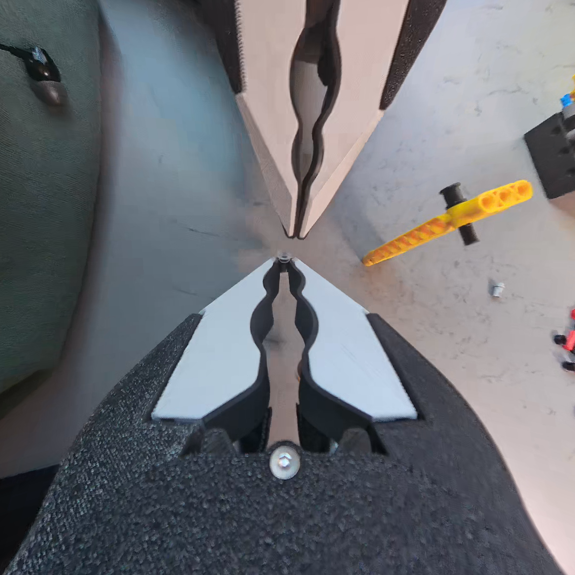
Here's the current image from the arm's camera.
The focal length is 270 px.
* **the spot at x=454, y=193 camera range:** 102 millimeters.
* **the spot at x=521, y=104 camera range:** 220 millimeters.
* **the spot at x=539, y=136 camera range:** 207 millimeters.
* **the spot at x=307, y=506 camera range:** 46 millimeters.
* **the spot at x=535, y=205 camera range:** 209 millimeters.
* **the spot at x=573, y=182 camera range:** 196 millimeters.
